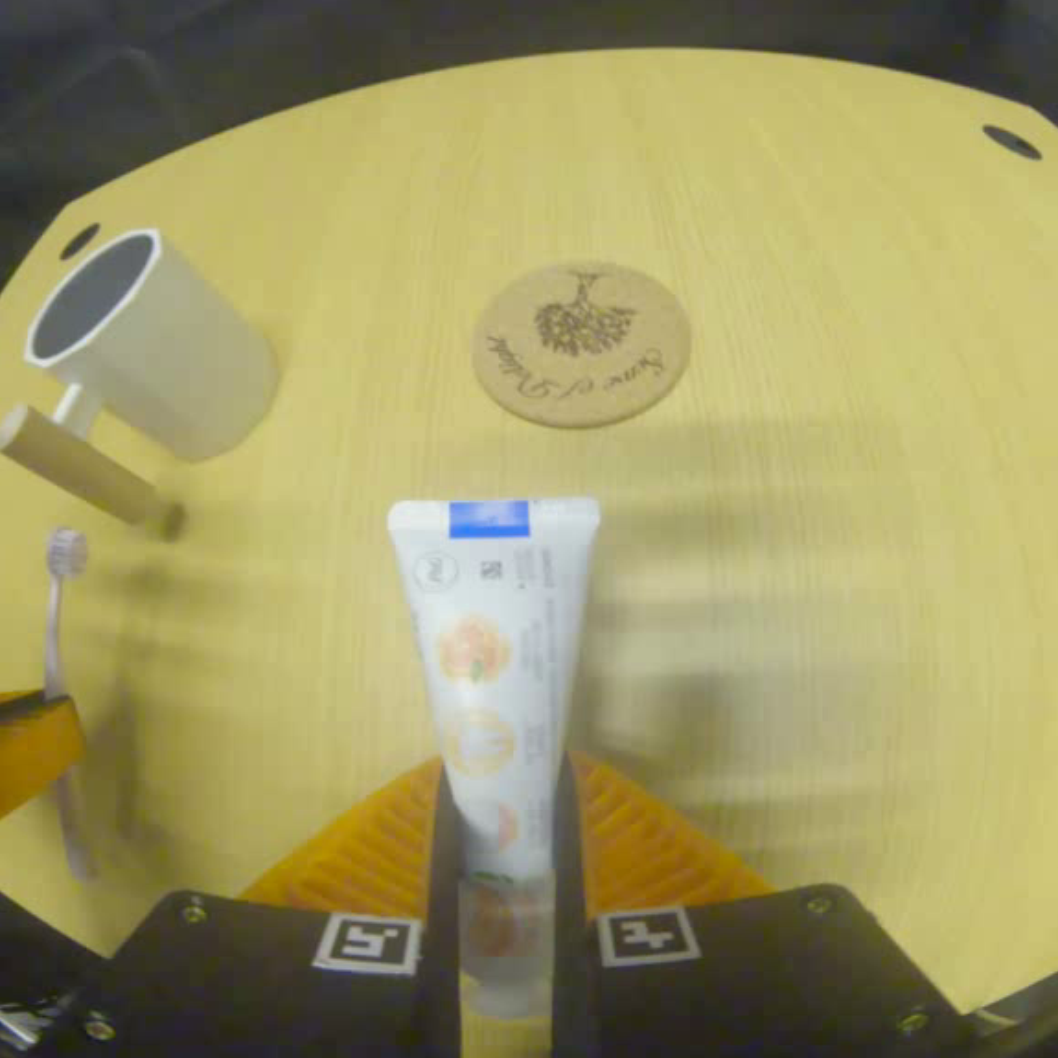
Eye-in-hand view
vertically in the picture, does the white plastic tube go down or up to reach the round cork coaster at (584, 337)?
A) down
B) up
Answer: B) up
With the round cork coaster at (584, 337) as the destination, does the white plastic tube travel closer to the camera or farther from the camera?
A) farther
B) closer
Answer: A) farther
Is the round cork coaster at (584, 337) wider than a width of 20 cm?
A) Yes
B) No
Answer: B) No
